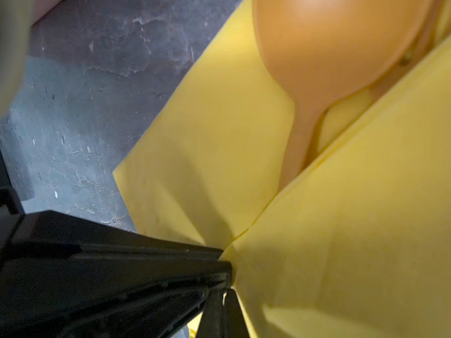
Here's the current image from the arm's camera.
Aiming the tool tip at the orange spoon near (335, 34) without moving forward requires 30 millimetres right and 92 millimetres up.
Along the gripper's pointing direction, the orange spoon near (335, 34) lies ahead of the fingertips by 6 millimetres.
